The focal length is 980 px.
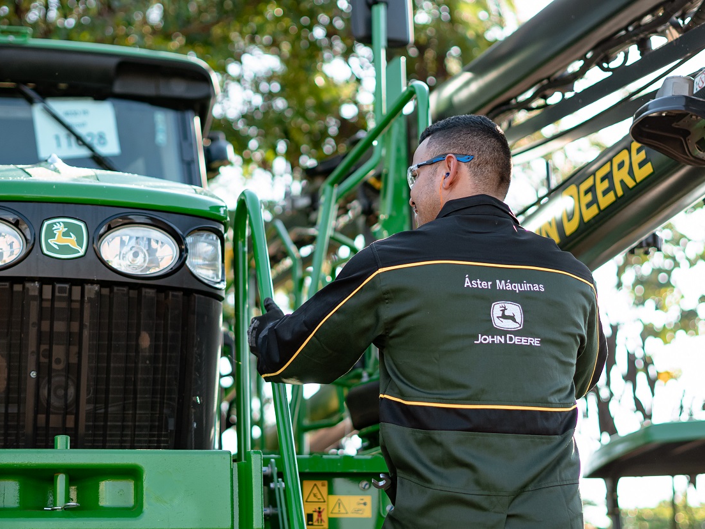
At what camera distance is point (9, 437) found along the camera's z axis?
3.20 metres

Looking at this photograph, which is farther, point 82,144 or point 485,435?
point 82,144

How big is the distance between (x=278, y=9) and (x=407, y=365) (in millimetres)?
9464

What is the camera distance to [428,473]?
97.2 inches

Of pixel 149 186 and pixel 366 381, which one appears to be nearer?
pixel 149 186

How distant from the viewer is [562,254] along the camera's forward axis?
9.16ft

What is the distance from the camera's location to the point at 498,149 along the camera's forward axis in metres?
2.88

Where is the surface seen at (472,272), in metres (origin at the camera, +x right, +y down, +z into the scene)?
(0.32, 0.02, 2.59)

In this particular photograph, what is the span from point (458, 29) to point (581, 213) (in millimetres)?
6950

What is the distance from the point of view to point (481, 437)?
247 centimetres

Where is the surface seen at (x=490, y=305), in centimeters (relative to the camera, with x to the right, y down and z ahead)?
(36, 11, 256)

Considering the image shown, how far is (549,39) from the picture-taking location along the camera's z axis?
14.9 ft

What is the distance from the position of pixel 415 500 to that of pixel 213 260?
140 centimetres

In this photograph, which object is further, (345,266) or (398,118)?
(398,118)

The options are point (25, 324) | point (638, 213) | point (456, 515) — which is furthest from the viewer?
point (638, 213)

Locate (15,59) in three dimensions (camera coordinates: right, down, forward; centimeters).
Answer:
(-162, -98, 471)

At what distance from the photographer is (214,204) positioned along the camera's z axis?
3.53 metres

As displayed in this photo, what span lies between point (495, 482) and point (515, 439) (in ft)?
0.41

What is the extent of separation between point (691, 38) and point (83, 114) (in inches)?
110

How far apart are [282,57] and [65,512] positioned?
397 inches

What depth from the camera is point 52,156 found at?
3808 mm

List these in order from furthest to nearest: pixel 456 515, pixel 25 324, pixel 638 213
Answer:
pixel 638 213, pixel 25 324, pixel 456 515

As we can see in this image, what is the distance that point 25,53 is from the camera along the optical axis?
15.5ft
